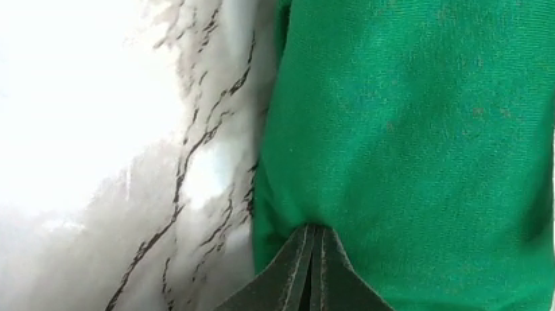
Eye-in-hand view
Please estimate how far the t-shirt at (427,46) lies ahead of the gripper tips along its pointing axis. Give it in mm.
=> 21
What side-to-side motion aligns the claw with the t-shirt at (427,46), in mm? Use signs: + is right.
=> 28
